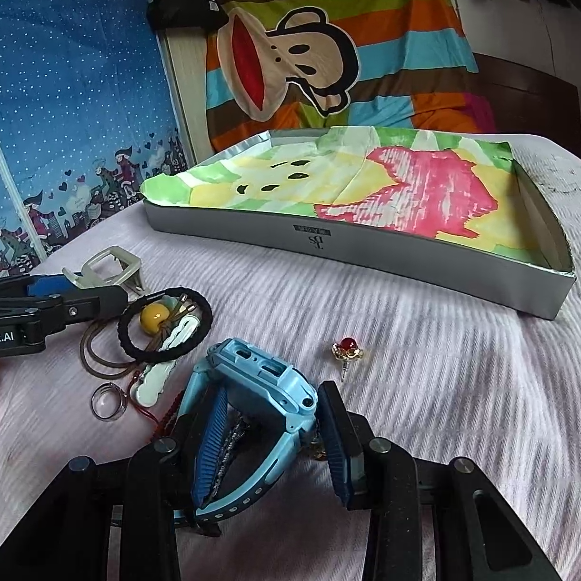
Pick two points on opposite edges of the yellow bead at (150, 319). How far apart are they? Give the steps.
Real size ≈ 1.8 cm
Edge pixels: (144, 330), (162, 303)
Size in pixels = √((162 - 144)² + (330 - 303)²) = 32 px
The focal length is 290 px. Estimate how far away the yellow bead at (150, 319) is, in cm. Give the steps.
Distance from the camera = focal length · real size / size in pixels = 290 · 1.8 / 32 = 16.3 cm
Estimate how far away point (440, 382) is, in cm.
10.5
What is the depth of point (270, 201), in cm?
25.9
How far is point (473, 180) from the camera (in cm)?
22.6
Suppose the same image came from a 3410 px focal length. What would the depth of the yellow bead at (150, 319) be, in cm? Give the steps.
Distance from the camera = focal length · real size / size in pixels = 3410 · 1.8 / 32 = 191.8 cm
